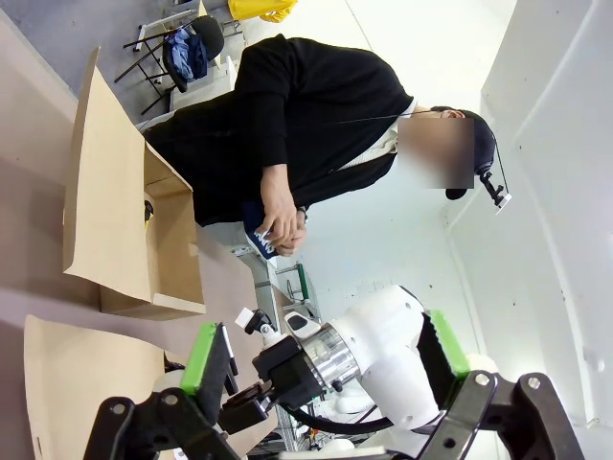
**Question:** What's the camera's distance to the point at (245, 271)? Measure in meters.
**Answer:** 1.21

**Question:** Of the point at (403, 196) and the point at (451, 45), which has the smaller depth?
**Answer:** point at (451, 45)

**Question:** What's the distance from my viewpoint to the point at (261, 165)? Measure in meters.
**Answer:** 0.67

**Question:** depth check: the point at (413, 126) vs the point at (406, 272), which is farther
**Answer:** point at (406, 272)

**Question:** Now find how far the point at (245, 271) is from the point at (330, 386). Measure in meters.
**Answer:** 0.83

